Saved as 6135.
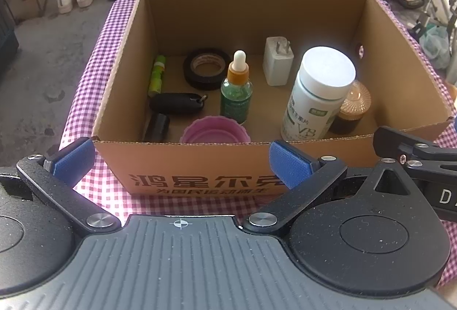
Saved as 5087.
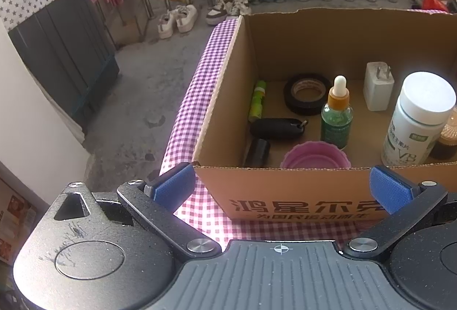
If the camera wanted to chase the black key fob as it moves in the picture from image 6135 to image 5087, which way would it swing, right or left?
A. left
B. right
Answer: B
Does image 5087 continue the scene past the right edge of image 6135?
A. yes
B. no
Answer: B
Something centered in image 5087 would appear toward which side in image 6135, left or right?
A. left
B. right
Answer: A
